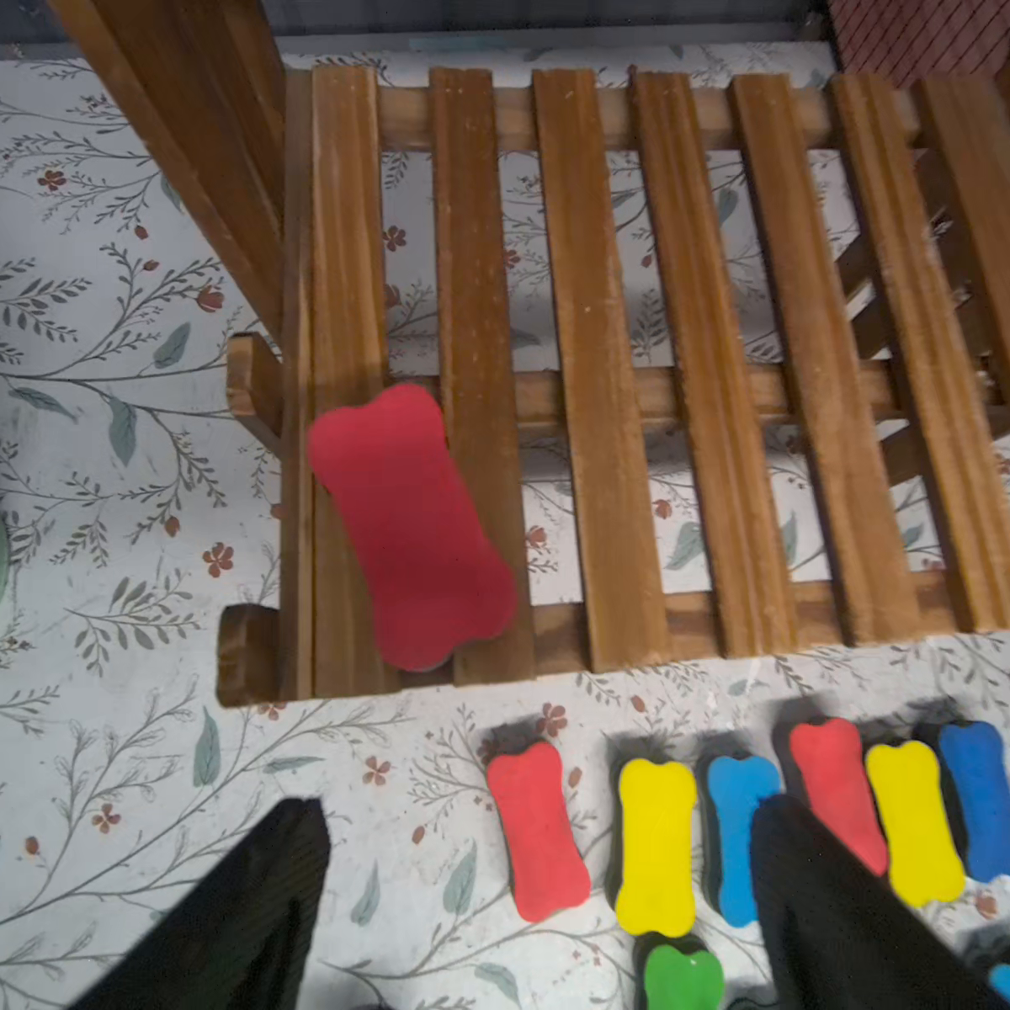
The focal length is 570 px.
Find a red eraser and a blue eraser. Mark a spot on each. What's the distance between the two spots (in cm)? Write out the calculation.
Red eraser: pixel (438, 576), depth ≈ 14.7 cm
Blue eraser: pixel (746, 780), depth ≈ 28.5 cm
Difference across the image ≈ 17.4 cm
Depth difference = 28.5 − 14.7 = 13.8 cm
Distance = √(difference across the image² + depth difference²) = √(17.4² + 13.8²) = 22.2 cm
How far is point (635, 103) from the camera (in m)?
0.211
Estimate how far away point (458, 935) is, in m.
0.274
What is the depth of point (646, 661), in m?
0.166
